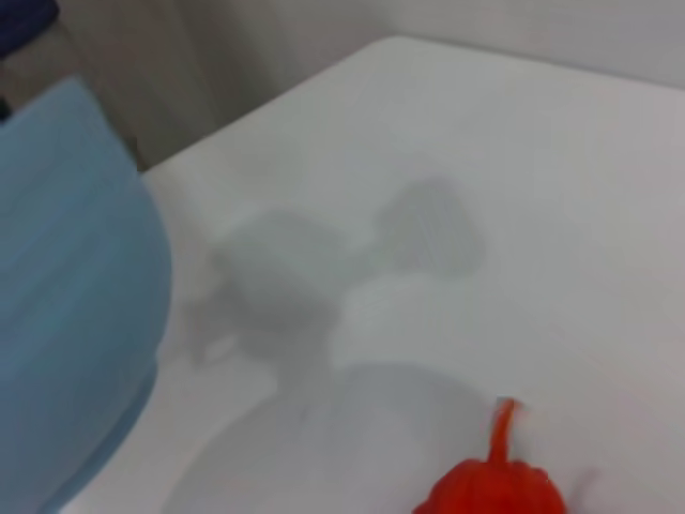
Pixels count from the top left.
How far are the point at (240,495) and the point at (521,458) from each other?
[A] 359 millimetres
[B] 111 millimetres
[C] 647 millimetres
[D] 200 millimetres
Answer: [B]
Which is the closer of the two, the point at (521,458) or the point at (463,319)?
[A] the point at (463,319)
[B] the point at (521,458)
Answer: [B]
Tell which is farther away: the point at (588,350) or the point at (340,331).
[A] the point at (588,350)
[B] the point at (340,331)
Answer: [B]
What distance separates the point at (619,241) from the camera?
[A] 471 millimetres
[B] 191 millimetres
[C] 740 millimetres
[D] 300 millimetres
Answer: [D]
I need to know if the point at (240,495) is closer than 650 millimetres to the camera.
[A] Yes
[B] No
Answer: [A]
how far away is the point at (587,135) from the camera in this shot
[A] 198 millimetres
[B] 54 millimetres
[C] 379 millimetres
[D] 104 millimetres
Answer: [C]
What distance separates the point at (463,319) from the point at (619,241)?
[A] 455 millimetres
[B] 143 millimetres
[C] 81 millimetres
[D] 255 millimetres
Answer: [C]
